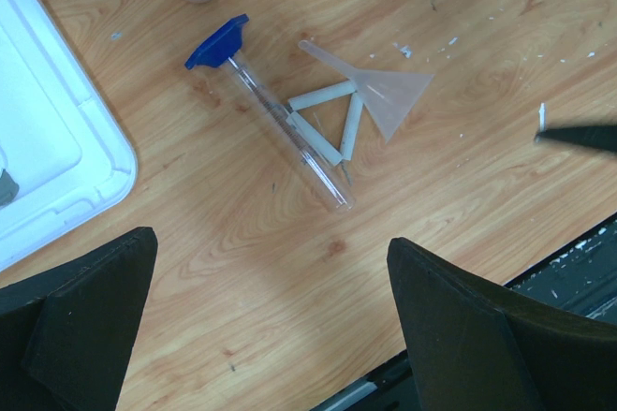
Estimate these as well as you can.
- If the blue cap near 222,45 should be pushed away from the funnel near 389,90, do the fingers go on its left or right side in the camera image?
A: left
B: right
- B: right
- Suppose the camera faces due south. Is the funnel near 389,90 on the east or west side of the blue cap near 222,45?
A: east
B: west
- B: west
